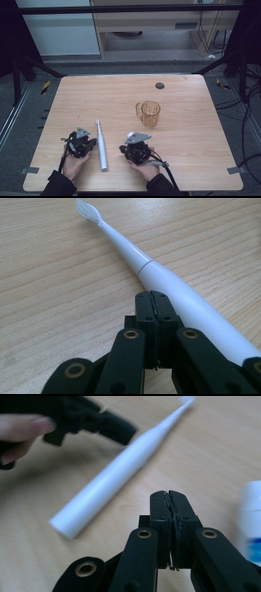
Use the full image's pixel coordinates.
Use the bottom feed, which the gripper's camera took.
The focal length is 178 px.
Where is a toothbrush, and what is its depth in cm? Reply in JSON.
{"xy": [117, 476], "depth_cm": 16.8}
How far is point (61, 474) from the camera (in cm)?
20.7
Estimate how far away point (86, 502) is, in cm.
15.6
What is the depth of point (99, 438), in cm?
23.4
